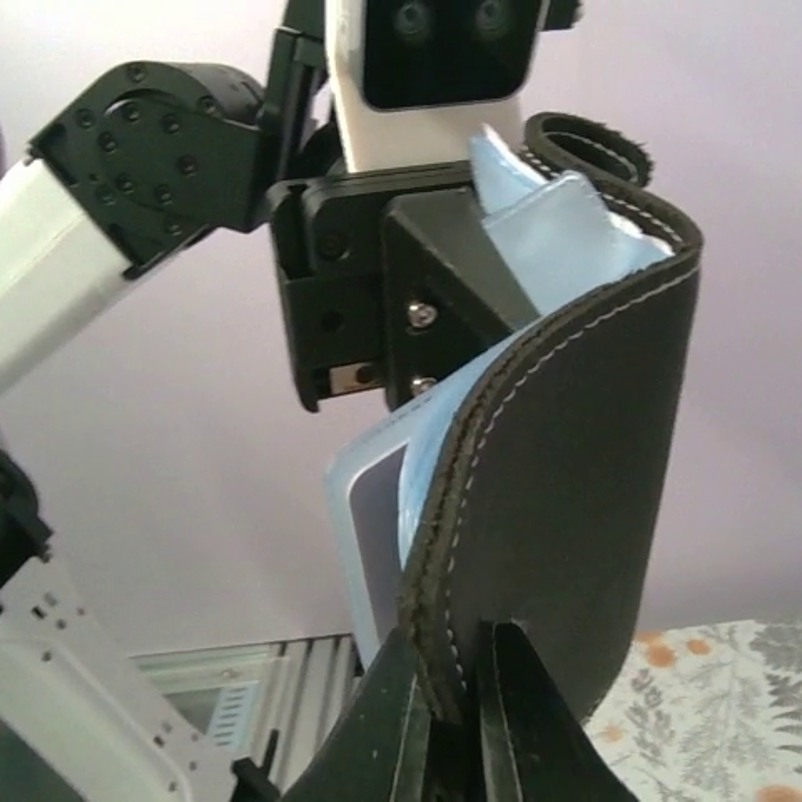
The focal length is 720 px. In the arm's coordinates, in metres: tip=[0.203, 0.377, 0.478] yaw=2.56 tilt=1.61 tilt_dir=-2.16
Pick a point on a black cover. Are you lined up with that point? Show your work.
Black cover: pixel (528, 558)
Going straight down, the gripper lands at: (465, 662)
Error right in the image ~ 0.010 m
Error up in the image ~ 0.005 m
Image right, in the arm's axes = (cos(yaw), sin(yaw)) = (cos(2.56), sin(2.56)) = (-0.836, 0.549)
Image up, in the arm's axes = (-sin(yaw), cos(yaw)) = (-0.549, -0.836)
Move = error right * image right + error up * image up = 0.010 * (-0.836, 0.549) + 0.005 * (-0.549, -0.836) = (-0.011, 0.001) m
Goal = tip + move = (0.203, 0.377) + (-0.011, 0.001) = (0.192, 0.378) m
Length of the move = sqrt((-0.011)**2 + 0.001**2) = 0.011 m
Lined up (within 0.02 m)? 0.011 < 0.02, so yes
